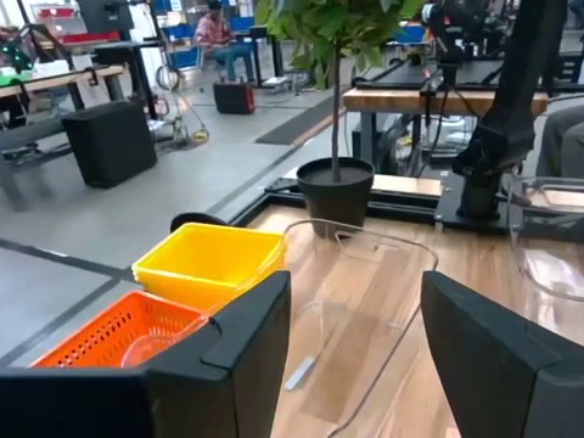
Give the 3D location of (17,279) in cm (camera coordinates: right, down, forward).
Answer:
(-147.3, 32.6, 224.2)

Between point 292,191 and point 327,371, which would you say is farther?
point 292,191

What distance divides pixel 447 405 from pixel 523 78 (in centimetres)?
40.9

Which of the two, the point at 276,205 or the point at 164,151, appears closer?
the point at 276,205

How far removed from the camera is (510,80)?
49.5 centimetres

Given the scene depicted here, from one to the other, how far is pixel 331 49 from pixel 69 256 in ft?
7.68

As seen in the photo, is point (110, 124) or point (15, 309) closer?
point (15, 309)

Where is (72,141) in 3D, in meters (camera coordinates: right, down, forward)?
(-1.687, -0.597, 3.188)

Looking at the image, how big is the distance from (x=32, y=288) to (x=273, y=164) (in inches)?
72.05

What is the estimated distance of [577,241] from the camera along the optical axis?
533 millimetres

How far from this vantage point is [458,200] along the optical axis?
636mm

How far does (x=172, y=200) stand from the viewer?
2908 mm

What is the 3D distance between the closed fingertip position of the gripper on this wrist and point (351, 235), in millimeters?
510

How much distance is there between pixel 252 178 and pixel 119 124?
3.774 ft

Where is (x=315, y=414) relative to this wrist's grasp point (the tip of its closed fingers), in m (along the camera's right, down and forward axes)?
(0.002, 0.159, 0.249)

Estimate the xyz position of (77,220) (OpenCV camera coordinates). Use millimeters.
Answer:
(-1441, 13, 2780)

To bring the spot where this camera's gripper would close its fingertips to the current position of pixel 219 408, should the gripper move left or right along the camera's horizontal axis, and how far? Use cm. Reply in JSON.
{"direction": "left", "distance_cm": 2.9}

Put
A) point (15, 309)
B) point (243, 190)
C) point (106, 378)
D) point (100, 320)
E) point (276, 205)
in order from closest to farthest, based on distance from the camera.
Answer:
point (106, 378) < point (100, 320) < point (276, 205) < point (15, 309) < point (243, 190)

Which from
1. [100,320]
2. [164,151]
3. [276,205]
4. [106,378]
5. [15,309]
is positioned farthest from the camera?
[164,151]

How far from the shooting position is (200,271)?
55.3 centimetres

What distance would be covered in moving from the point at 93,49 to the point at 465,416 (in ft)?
13.56

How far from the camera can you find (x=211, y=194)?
2903 mm

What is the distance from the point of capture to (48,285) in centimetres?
215.0

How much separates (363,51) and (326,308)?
0.33 m

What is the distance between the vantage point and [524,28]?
46.3cm

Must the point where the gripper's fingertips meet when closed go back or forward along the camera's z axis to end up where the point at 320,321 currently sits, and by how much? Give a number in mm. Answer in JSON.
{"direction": "forward", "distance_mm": 355}

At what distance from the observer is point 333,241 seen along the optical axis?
619 millimetres
